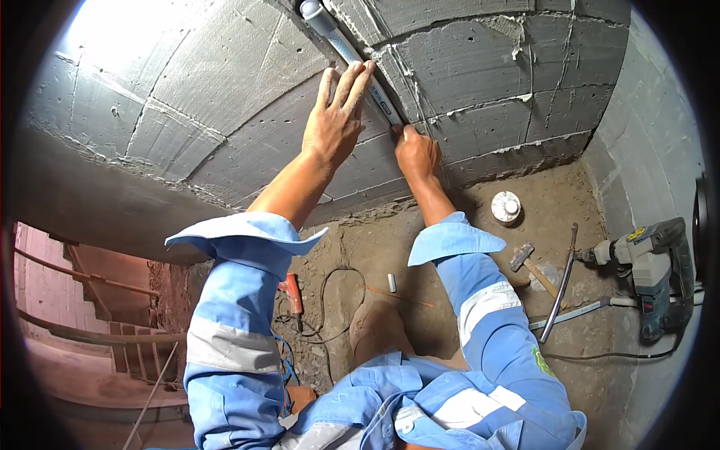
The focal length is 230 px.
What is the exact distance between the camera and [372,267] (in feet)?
2.971

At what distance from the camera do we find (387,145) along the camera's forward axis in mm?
495

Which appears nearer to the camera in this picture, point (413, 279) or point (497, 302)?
point (497, 302)

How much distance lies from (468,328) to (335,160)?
321mm

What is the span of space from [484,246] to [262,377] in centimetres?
34.9

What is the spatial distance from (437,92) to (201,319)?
475 mm

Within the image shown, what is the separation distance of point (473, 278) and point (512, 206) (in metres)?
0.426

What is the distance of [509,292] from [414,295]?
1.778ft

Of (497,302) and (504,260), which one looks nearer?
(497,302)

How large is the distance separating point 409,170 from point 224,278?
1.174 ft

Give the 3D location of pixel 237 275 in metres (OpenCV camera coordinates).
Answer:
(-0.119, 0.046, 0.202)

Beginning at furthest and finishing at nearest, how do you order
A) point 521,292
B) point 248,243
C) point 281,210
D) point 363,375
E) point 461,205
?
point 461,205, point 521,292, point 363,375, point 281,210, point 248,243

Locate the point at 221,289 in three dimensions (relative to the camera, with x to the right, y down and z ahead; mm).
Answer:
(-134, 59, 191)

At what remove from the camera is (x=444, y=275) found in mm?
365

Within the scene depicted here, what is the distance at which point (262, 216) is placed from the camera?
224 millimetres

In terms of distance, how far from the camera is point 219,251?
0.211m

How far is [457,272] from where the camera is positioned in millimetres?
338

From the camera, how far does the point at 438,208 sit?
0.389 metres

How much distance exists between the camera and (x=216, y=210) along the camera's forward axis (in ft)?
2.181

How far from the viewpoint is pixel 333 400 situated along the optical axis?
21.4cm

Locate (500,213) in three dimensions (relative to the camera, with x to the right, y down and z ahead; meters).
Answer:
(0.447, -0.051, 0.623)

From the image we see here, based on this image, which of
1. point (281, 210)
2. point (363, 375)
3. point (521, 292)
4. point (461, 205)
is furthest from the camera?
point (461, 205)

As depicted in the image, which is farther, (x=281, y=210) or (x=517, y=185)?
(x=517, y=185)
